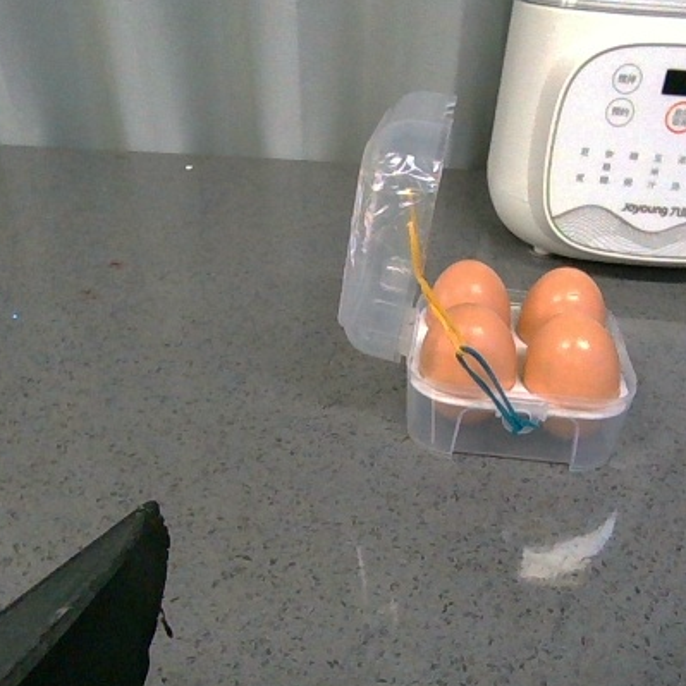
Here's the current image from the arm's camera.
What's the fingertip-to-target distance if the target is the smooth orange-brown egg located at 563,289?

The smooth orange-brown egg located at 563,289 sits 10in from the gripper's fingertips.

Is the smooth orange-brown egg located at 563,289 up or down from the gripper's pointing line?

For pointing at the smooth orange-brown egg located at 563,289, the required vertical shift in the tool frame is down.

